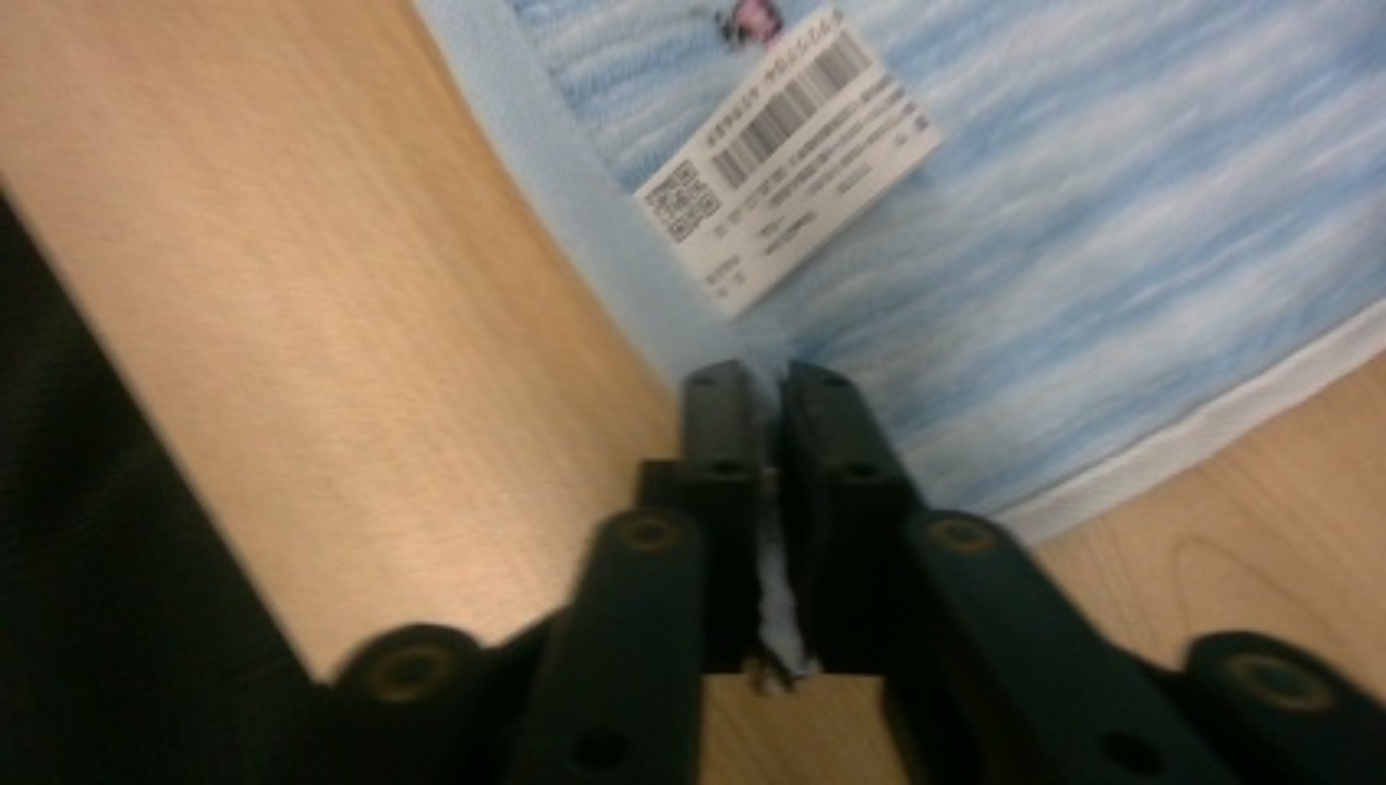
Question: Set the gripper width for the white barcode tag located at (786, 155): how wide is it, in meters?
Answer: 0.030 m.

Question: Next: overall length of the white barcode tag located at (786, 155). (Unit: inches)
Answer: 1.9 in.

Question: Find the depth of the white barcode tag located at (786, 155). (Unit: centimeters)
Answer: 12.1 cm.

